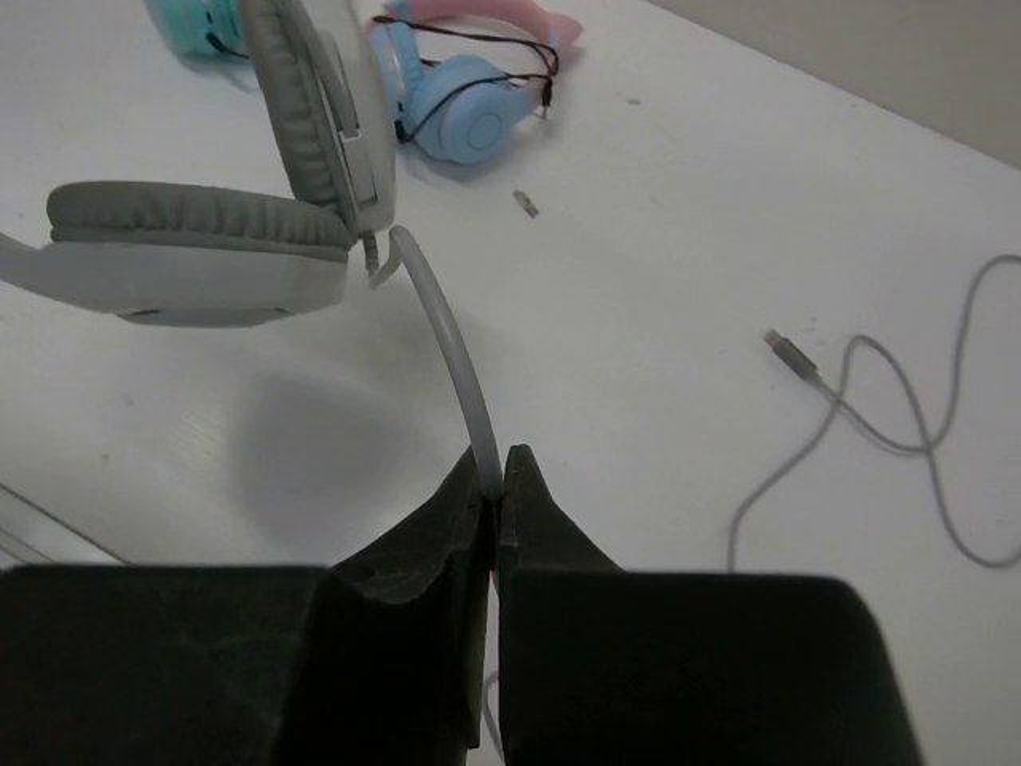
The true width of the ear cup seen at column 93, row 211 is 2.2 centimeters.
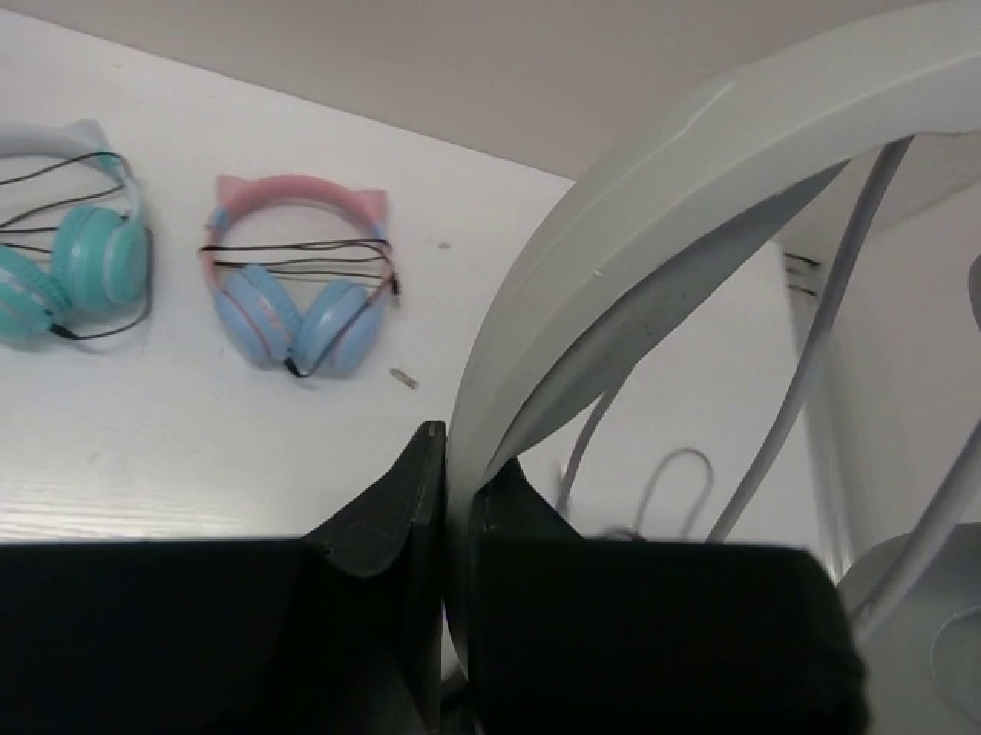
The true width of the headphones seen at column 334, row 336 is 17.2 centimeters.
